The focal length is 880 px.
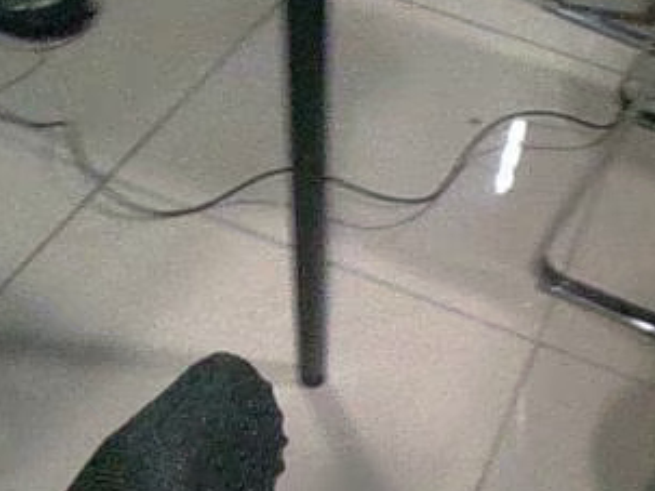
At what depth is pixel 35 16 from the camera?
4.169 ft

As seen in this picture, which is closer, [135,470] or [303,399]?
[135,470]

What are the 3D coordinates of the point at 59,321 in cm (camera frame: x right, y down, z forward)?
(-28.0, 8.2, 95.6)

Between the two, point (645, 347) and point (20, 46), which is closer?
point (645, 347)

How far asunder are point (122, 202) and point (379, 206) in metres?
0.304

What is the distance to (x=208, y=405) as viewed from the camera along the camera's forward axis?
0.087 meters

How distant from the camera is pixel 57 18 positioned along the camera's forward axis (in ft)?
4.185

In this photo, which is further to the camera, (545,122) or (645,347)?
(545,122)

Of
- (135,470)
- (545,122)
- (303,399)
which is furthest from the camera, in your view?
(545,122)

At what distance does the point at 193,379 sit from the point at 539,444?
0.851 m

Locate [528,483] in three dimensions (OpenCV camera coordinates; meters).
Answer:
(0.203, 0.243, 0.860)

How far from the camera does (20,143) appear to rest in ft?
3.695

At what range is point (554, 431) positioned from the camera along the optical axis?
0.899m

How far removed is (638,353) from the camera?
0.968m

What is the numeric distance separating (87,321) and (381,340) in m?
0.312

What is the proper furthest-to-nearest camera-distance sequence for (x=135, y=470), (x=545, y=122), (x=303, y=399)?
(x=545, y=122) > (x=303, y=399) > (x=135, y=470)

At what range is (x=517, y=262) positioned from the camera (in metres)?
1.051

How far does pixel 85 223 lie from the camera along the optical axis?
104.6 centimetres

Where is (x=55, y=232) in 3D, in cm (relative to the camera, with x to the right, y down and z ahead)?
(-30.5, -1.2, 103.6)

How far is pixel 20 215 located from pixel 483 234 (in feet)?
1.768

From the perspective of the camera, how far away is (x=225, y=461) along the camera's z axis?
0.279 feet

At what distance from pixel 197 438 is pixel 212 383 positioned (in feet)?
0.041

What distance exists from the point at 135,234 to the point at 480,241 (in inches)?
16.02
